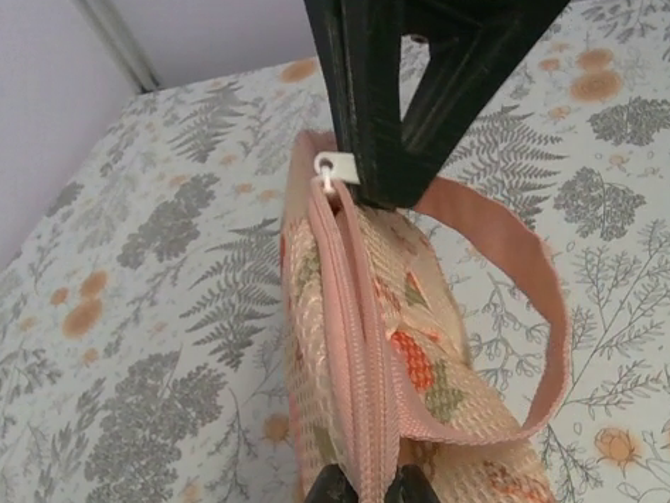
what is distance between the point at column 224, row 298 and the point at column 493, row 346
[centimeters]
22.7 cm
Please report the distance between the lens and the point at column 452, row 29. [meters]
0.181 m
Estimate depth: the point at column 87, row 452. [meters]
0.442 m
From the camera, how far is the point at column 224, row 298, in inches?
19.7 in
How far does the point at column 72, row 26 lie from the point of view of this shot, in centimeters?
79.1 cm
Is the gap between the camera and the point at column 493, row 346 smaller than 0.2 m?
no
